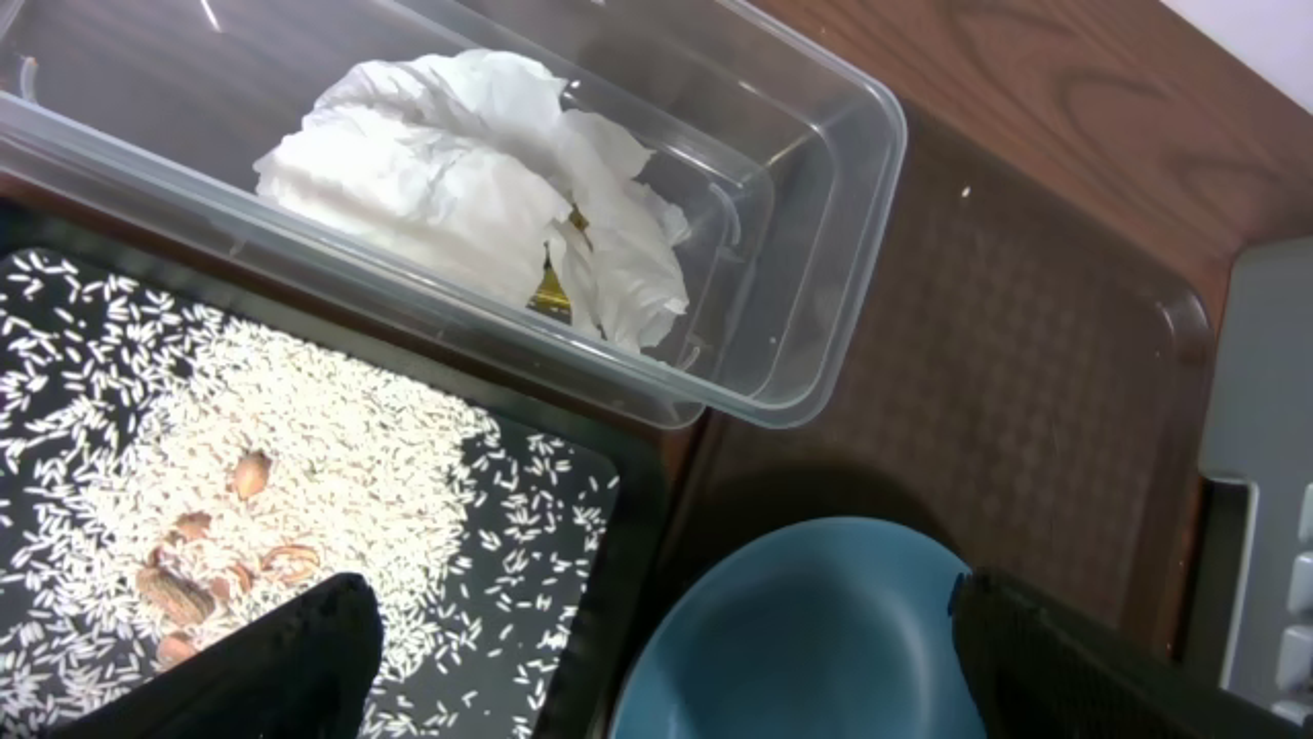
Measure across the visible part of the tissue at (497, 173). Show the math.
True span ≈ 13.8 cm
Edges: (317, 102), (676, 243)
Span in the image = √((676 - 317)² + (243 - 102)²) = 386 px
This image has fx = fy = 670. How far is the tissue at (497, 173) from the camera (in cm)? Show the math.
Depth = focal length · true span / span in the image = 670 · 13.8 / 386 = 24.0 cm
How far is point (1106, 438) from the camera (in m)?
0.396
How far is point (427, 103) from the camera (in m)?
0.248
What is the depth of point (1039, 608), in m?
0.076
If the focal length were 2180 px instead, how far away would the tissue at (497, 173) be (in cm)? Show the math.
Depth = focal length · true span / span in the image = 2180 · 13.8 / 386 = 77.9 cm
